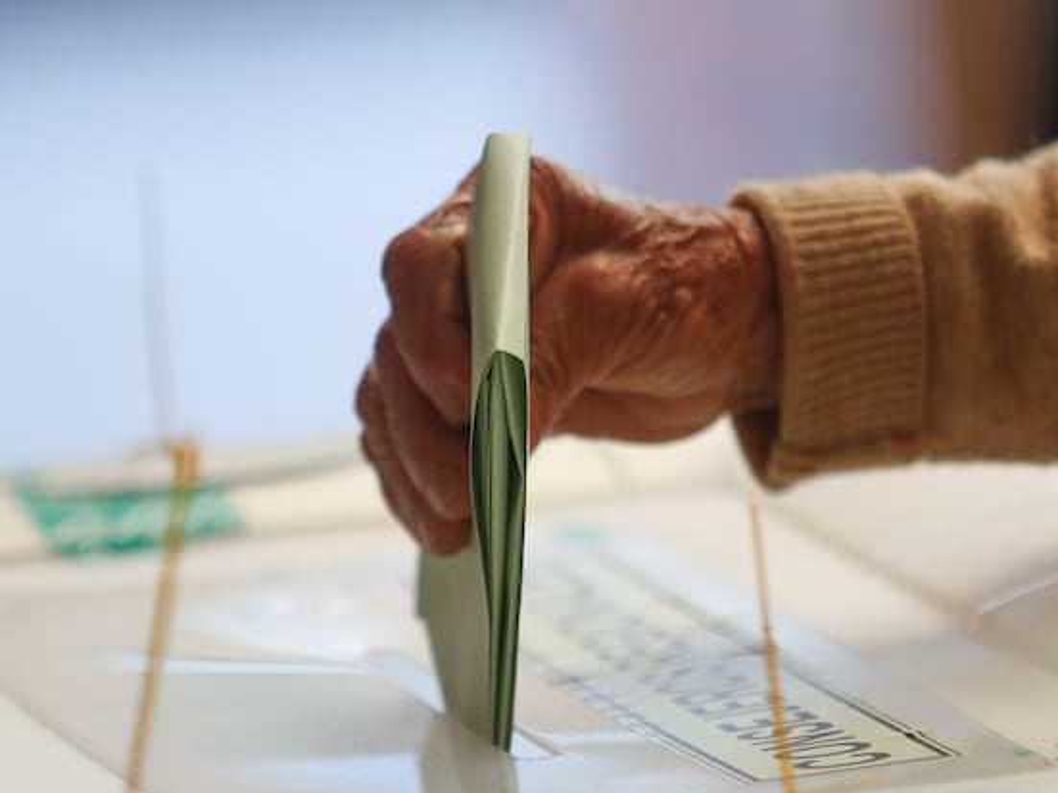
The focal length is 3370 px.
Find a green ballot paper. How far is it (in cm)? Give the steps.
Location: (498, 461)
Endpoints: (475, 726), (509, 133)
Size in pixels = √((509 − 475)² + (726 − 133)²) = 594 px
True size ≈ 14.7 cm
Depth = focal length × true size ÷ size in pixels = 3370 × 14.7 ÷ 594 = 83.4 cm
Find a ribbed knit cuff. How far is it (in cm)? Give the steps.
Location: (840, 329)
Endpoints: (840, 467), (847, 175)
Size in pixels = √((847 − 840)² + (467 − 175)²) = 292 px
True size ≈ 8.4 cm
Depth = focal length × true size ÷ size in pixels = 3370 × 8.4 ÷ 292 = 96.9 cm
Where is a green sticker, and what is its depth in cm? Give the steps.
Location: (123, 519)
Endpoints: (33, 521), (239, 515)
Size in pixels = √((239 − 33)² + (521 − 515)²) = 206 px
True size ≈ 6.4 cm
Depth = focal length × true size ÷ size in pixels = 3370 × 6.4 ÷ 206 = 104.7 cm
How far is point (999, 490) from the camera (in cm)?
101.7
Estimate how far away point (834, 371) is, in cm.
97.0
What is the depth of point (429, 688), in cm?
90.4
